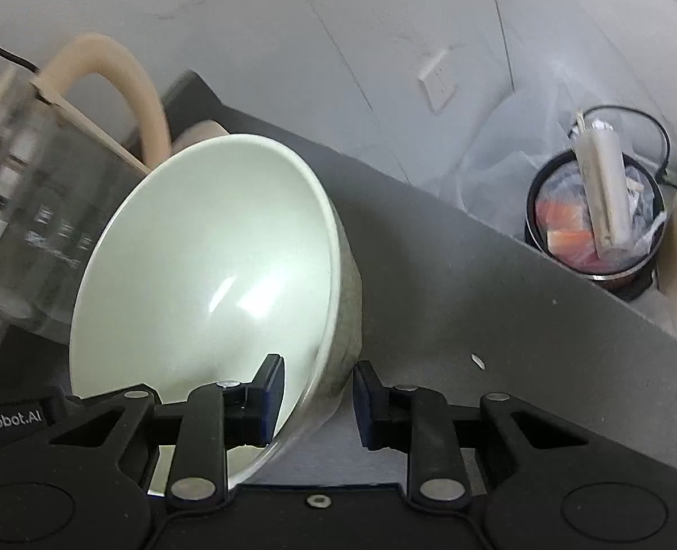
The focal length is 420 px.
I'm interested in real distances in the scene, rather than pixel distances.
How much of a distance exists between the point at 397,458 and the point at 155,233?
160mm

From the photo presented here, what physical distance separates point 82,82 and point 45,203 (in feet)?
0.538

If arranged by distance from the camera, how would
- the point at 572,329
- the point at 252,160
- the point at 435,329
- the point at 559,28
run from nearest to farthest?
1. the point at 252,160
2. the point at 572,329
3. the point at 435,329
4. the point at 559,28

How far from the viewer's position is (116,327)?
0.602 feet

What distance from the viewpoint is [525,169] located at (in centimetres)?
65.8

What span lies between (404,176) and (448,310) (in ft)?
1.680

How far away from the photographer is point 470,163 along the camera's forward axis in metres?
0.750

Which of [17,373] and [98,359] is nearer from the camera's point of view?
[98,359]

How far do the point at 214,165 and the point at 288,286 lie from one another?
63 millimetres

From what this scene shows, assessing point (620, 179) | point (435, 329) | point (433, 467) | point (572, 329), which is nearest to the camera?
point (433, 467)

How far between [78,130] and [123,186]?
4.7cm

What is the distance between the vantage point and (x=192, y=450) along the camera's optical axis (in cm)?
6.6

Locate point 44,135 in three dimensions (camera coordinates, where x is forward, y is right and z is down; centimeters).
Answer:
(18.4, -16.4, -7.8)

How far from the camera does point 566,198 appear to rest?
1.848 feet

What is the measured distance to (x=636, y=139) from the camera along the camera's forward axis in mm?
633

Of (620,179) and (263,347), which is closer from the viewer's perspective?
(263,347)

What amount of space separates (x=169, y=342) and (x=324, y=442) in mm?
95

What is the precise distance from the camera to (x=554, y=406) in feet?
0.567

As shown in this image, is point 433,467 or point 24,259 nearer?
point 433,467

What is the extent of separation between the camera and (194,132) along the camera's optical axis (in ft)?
1.105

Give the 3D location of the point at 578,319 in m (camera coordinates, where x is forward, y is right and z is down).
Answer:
(0.184, 0.119, 0.022)

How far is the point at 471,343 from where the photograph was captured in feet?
0.664

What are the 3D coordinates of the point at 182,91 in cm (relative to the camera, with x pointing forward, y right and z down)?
(36.4, -15.0, -18.0)
